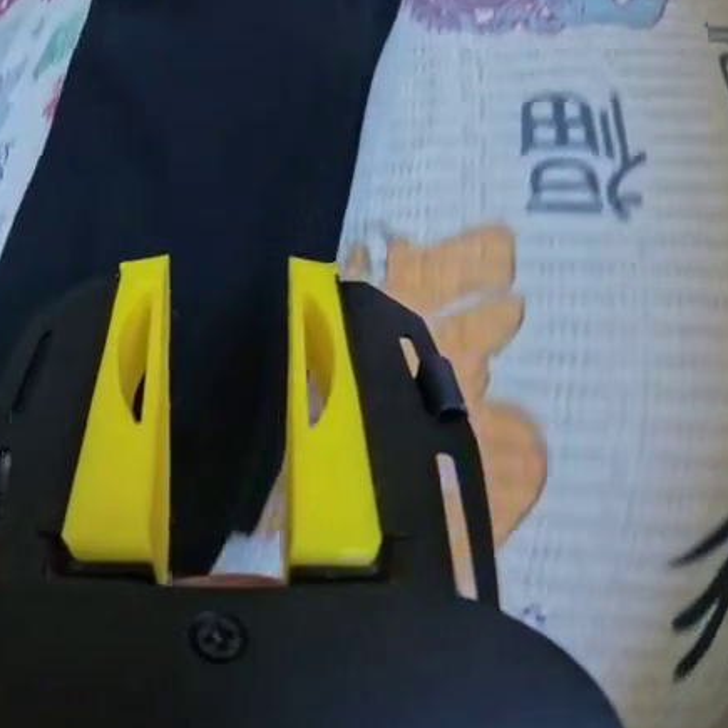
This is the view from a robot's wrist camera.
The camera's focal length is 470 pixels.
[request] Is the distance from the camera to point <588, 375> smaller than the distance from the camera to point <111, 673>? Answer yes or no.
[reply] no
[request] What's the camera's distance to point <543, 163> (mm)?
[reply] 194
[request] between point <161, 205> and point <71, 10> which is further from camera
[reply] point <71, 10>
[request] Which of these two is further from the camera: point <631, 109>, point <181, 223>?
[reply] point <181, 223>
